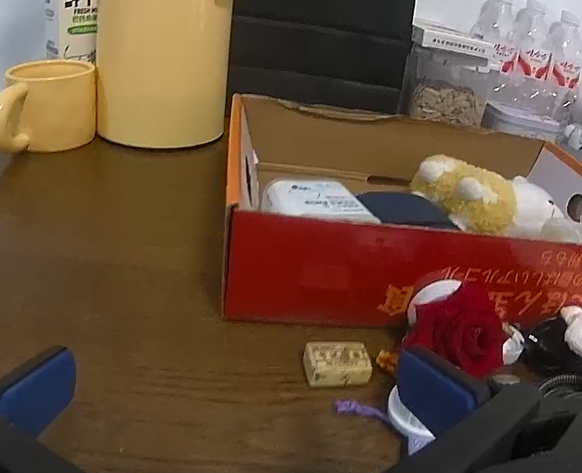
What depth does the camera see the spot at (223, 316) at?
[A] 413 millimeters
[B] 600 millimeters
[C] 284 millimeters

[C]

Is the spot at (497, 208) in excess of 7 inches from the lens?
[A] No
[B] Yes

[B]

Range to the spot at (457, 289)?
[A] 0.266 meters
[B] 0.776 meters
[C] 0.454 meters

[A]

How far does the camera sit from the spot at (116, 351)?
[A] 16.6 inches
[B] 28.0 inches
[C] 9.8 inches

[C]

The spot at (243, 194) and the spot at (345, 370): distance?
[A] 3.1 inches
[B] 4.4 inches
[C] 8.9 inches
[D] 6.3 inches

[B]

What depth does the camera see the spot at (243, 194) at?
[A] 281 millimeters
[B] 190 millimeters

[A]

